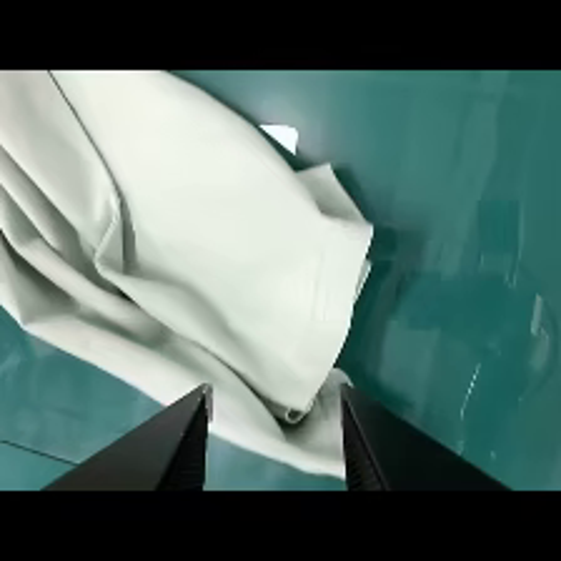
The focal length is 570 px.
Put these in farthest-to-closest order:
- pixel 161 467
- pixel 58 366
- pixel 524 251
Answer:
1. pixel 58 366
2. pixel 524 251
3. pixel 161 467

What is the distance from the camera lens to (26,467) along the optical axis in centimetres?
43.7

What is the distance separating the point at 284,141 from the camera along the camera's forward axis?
0.33 meters

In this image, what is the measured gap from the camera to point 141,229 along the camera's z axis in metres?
0.34

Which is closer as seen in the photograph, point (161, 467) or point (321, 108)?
point (161, 467)

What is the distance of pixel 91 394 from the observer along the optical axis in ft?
1.33

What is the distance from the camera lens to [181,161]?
1.067 feet

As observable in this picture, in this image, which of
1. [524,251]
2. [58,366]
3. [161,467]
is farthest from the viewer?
[58,366]

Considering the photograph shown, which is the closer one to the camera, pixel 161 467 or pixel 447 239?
pixel 161 467

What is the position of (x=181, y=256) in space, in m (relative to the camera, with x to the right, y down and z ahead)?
(-0.037, -0.033, 0.339)

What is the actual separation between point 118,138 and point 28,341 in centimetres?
16.9

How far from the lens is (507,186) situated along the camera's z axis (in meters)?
0.29

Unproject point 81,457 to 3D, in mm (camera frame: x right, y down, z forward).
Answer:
(-118, 106, 417)

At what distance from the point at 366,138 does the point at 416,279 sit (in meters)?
0.08

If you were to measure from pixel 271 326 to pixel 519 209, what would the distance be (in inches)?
5.61

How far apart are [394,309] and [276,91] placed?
140mm

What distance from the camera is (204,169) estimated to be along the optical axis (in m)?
0.32

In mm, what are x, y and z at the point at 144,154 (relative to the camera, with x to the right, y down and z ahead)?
(-58, -91, 332)

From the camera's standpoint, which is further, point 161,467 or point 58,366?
point 58,366

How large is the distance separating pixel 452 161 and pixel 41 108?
23.3cm

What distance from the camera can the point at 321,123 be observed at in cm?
32.0

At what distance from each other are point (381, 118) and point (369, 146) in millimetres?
15

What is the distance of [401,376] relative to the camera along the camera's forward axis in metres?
0.33
